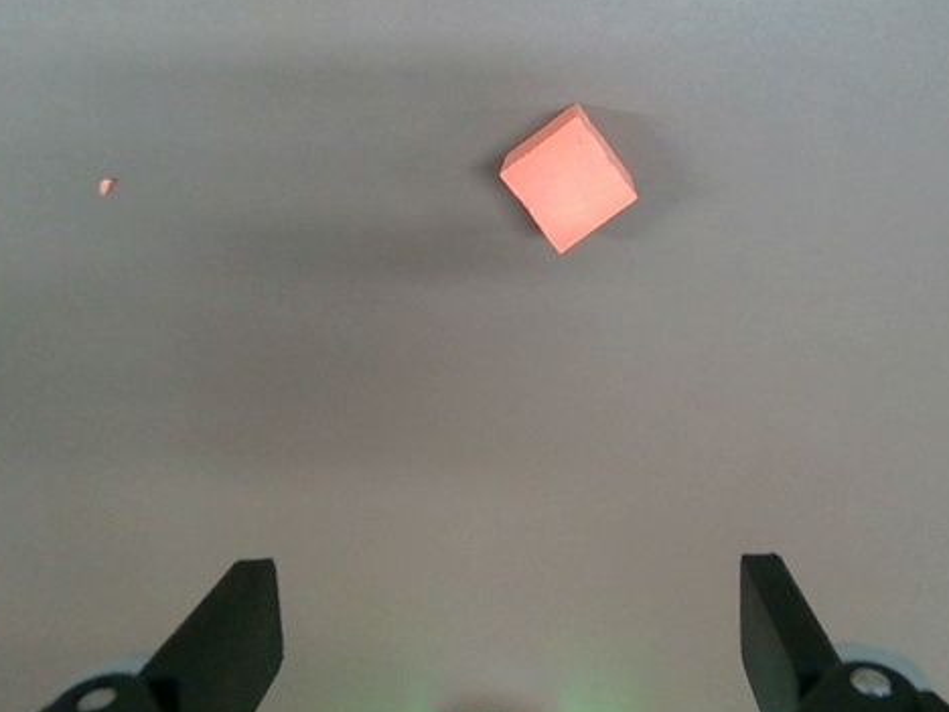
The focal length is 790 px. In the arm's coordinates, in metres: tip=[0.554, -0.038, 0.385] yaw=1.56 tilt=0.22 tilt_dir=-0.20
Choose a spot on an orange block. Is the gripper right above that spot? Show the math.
Orange block: pixel (564, 173)
Where the gripper would land: (562, 199)
Gap right in the image ≈ 0.001 m
Gap up in the image ≈ 0.016 m
Image right, in the arm's axes = (cos(yaw), sin(yaw)) = (cos(1.56), sin(1.56)) = (0.011, 1.000)
Image up, in the arm's axes = (-sin(yaw), cos(yaw)) = (-1.000, 0.011)
Move = gap right × image right + gap up × image up = 0.001 × (0.011, 1.000) + 0.016 × (-1.000, 0.011) = (-0.016, 0.001) m
Goal = tip + move = (0.554, -0.038) + (-0.016, 0.001) = (0.538, -0.037) m
Length of the move = √((-0.016)² + 0.001²) = 0.016 m
Lined up (within 0.02 m)? 0.016 < 0.02, so yes
